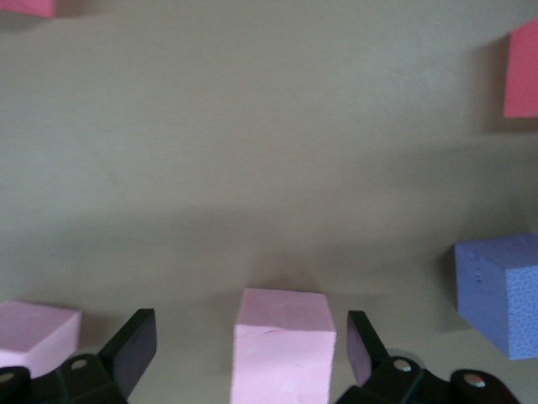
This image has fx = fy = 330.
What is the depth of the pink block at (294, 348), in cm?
20.1
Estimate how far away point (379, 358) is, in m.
0.115
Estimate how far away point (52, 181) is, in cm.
25.0
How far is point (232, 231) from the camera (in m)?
0.252
